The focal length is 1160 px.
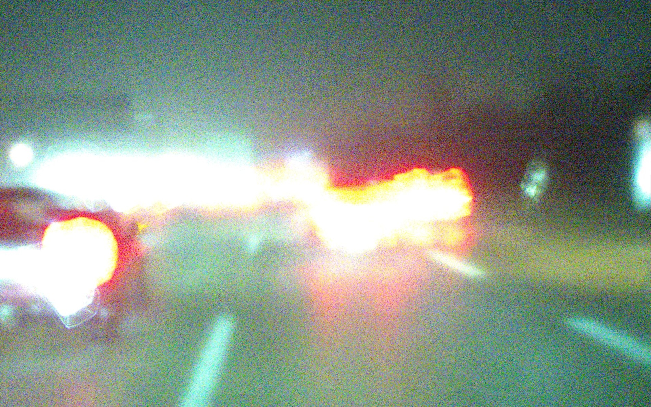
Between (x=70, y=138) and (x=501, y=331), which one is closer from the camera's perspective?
(x=501, y=331)

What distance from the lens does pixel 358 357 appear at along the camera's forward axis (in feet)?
32.9

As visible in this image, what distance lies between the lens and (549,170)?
2686 inches

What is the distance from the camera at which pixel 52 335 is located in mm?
8695

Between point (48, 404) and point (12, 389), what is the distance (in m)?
0.58

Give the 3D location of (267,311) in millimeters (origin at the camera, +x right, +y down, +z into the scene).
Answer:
(-638, 1264, 13245)

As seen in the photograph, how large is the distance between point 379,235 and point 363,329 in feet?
27.9

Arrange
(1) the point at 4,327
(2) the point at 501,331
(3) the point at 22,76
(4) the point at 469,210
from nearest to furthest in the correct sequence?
(1) the point at 4,327, (2) the point at 501,331, (4) the point at 469,210, (3) the point at 22,76

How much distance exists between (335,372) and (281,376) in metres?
0.44

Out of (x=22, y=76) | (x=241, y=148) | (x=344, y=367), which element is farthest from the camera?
(x=241, y=148)

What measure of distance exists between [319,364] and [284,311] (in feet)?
12.3

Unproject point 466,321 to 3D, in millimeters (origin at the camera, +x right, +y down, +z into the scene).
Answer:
(1547, 1316, 12586)

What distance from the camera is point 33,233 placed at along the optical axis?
880cm

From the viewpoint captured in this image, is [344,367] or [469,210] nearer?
[344,367]

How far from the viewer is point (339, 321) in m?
12.5

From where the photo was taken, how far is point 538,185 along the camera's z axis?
65218 mm

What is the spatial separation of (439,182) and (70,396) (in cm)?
2985

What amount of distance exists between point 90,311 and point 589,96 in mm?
41689

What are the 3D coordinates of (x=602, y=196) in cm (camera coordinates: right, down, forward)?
(1161, -12, 4833)

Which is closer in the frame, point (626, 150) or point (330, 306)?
point (330, 306)

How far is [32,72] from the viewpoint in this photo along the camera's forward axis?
157 feet

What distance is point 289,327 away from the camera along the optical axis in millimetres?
11960

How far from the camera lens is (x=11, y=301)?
868 centimetres
